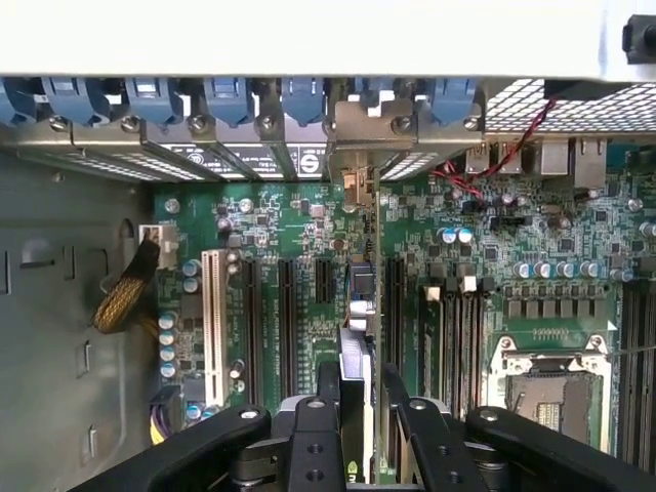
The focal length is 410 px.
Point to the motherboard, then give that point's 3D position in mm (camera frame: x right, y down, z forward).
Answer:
(472, 267), at (83, 9, 231)

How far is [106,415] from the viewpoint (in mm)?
187

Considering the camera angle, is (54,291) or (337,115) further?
(54,291)

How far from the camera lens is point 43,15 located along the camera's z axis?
0.243 feet

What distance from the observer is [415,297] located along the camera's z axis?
23.5 centimetres

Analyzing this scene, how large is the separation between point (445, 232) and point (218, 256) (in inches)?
4.92

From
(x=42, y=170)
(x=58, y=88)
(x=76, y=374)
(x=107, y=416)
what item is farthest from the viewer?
(x=107, y=416)

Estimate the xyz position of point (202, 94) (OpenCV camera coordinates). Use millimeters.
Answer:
(-35, -44, 114)

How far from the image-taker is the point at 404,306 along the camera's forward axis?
230 millimetres

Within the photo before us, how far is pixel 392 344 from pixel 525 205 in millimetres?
112

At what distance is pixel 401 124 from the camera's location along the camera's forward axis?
0.397 feet

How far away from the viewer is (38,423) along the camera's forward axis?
143 mm

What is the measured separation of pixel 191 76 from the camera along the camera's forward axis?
0.078 meters

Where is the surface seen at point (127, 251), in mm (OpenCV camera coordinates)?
(-105, 0, 211)

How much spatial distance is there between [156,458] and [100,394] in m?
0.126

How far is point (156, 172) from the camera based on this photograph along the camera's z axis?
18.2 centimetres

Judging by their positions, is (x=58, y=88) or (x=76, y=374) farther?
(x=76, y=374)
